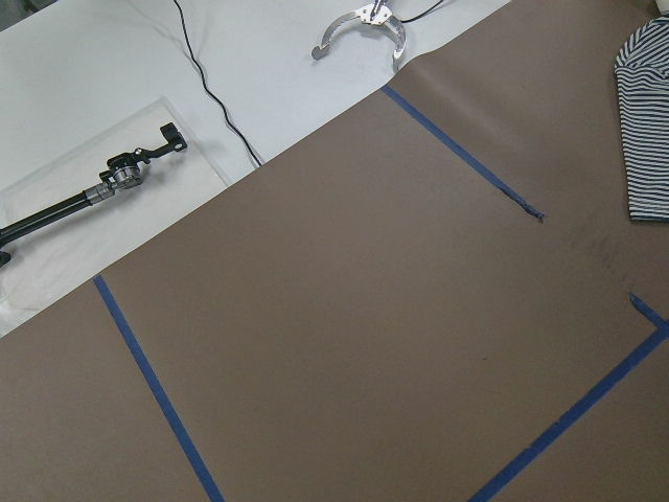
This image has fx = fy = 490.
I want the one farther from the camera, the surface at (510, 295) or the surface at (153, 70). Return JSON.
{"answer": "surface at (153, 70)"}
The surface at (297, 345) is how far from the camera in centimeters? Return JSON.
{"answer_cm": 47.0}
Would you say the surface at (85, 264) or the surface at (522, 309) is farther from the camera? Return JSON.
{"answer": "surface at (85, 264)"}
Quick one: depth of the surface at (639, 386) in centimeters? Return JSON.
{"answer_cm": 41.7}
Camera-to-surface at (432, 297) range in centimeters? Return JSON.
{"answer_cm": 47.5}
Any idea how far the surface at (153, 70) is from the surface at (639, 386) in centimeters? Return JSON.
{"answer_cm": 81.0}
How far is it from the surface at (510, 295) over to the surface at (432, 297) in centimeters? Return JSON.
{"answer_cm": 7.4}
